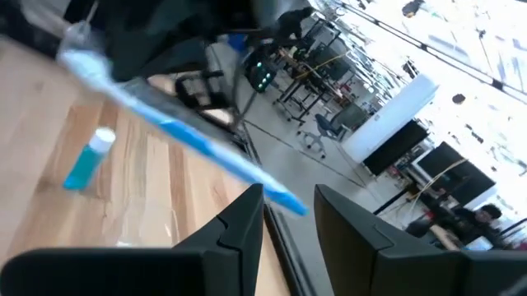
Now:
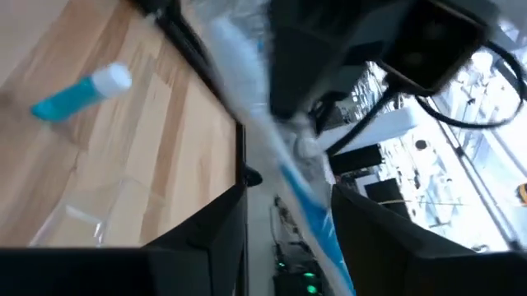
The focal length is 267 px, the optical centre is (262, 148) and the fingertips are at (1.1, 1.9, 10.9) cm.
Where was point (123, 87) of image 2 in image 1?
[110, 141]
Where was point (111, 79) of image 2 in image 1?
[100, 138]
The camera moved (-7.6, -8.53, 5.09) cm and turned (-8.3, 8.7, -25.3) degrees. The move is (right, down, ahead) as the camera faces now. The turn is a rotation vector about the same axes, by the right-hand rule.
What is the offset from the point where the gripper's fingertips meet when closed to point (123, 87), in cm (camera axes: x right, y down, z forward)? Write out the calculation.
Match in image 1: (110, 141)
Lens distortion: small
Corrected for the turn = (110, 141) rotated by (8.3, -8.7, 25.3) degrees = (75, 17)
Shift in y = 17 - 87 = -70 px
Pixels from centre = 17 - 148 = -131 px
Depth = (focal length × move down - pixels from centre × move ahead) / shift = (267 × (-8.53) - (-131) × 5.09) / (-70) = (-2277.51 - (-666.79)) / (-70) = -1610.72 / (-70) = 23.0 cm
Right of the camera ≈ -12.2 cm
Down from the camera ≈ -5.3 cm
Offset = (right, down, depth) - fingertips = (-12.2, -5.3, 23.0) - (1.1, 1.9, 10.9) = (-13.3, -7.2, 12.1) cm
Between the fingers? no
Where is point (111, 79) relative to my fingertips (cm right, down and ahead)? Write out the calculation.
Match in image 1: (100, 138)
Lens distortion: small
Corrected for the turn = (100, 138) rotated by (8.3, -8.7, 25.3) degrees = (65, 7)
Shift in y = 7 - 79 = -72 px
Pixels from centre = 7 - 148 = -141 px
Depth = (focal length × move down - pixels from centre × move ahead) / shift = (267 × (-8.53) - (-141) × 5.09) / (-72) = (-2277.51 - (-717.69)) / (-72) = -1559.82 / (-72) = 21.7 cm
Right of the camera ≈ -12.4 cm
Down from the camera ≈ -5.7 cm
Offset = (right, down, depth) - fingertips = (-12.4, -5.7, 21.7) - (1.1, 1.9, 10.9) = (-13.5, -7.6, 10.8) cm
Between the fingers? no
